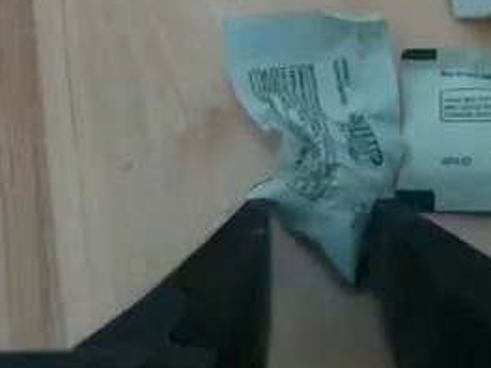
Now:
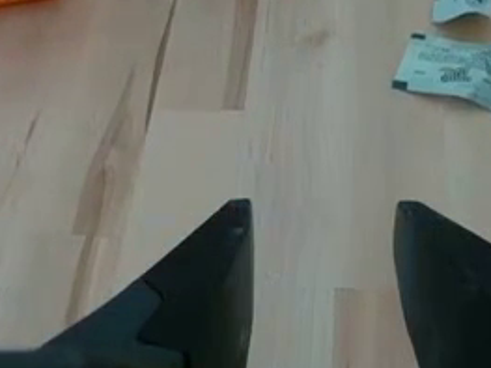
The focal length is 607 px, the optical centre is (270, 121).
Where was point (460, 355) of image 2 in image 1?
on the gripper
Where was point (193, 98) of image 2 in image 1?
out of view
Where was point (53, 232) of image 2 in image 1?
out of view
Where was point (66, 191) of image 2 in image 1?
out of view
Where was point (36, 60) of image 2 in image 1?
out of view
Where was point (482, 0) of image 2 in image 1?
out of view
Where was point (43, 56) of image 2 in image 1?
out of view
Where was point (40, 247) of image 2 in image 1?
out of view
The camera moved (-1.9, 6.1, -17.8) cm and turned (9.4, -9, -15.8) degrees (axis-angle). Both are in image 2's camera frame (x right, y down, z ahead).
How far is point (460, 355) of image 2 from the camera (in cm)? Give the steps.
Match in image 1: it moves with the camera, so can't triangulate
Depth ≈ 7.8 cm
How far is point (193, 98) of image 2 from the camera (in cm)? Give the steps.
Match in image 1: out of view, so can't triangulate
Depth ≈ 28.5 cm
